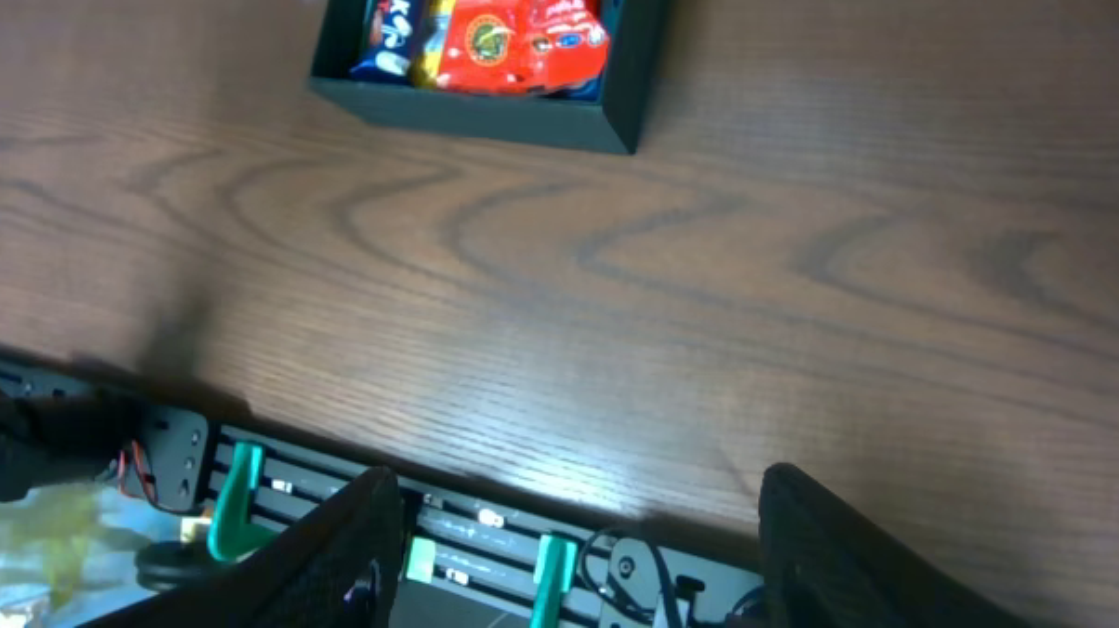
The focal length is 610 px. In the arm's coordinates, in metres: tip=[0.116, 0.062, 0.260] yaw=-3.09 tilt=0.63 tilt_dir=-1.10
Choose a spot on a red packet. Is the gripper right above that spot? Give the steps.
Red packet: pixel (526, 36)
Where the gripper would land: (709, 412)
Gap right in the picture ~ -0.091 m
Gap up in the picture ~ 0.215 m
Picture right, in the arm's axes = (cos(yaw), sin(yaw)) = (cos(-3.09), sin(-3.09)) = (-0.999, -0.052)
Picture up, in the arm's axes = (-sin(yaw), cos(yaw)) = (0.052, -0.999)
Move = gap right * picture right + gap up * picture up = -0.091 * (-0.999, -0.052) + 0.215 * (0.052, -0.999) = (0.102, -0.210) m
Target = tip + move = (0.116, 0.062) + (0.102, -0.210) = (0.218, -0.148) m
Length of the move = sqrt(0.102**2 + (-0.210)**2) = 0.233 m
Lined up (within 0.02 m)? 0.233 >= 0.02, so no
